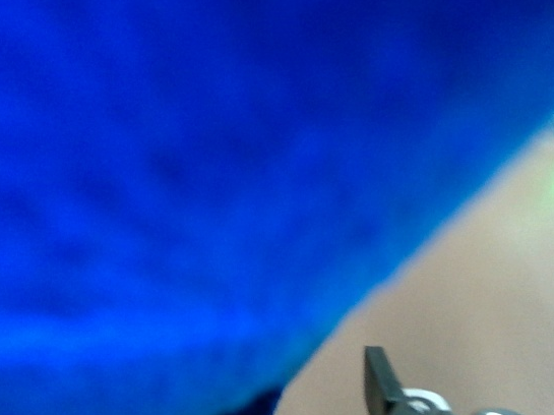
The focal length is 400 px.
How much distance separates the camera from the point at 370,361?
139mm

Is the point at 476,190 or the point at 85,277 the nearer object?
the point at 85,277

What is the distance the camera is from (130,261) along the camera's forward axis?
0.183m

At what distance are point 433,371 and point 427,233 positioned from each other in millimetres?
143

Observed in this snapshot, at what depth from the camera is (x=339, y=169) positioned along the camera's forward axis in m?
0.181

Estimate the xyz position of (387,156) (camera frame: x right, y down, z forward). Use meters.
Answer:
(0.051, -0.024, 0.180)

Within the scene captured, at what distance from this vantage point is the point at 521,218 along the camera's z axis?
0.481m

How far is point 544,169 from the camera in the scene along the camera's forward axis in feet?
1.927

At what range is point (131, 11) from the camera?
0.136 metres

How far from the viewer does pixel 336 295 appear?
0.227 meters

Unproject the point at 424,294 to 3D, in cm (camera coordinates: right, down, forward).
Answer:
(13.5, 8.0, 35.4)

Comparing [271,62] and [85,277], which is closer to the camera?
[271,62]

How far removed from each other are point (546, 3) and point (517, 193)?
43.7 centimetres

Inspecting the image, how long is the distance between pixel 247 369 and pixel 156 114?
0.140 m

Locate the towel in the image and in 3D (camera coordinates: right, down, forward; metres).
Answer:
(187,166), at (-0.038, -0.017, 0.169)

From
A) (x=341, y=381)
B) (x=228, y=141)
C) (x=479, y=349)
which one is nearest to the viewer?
(x=228, y=141)

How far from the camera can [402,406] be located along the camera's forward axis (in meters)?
0.110

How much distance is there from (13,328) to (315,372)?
190 mm
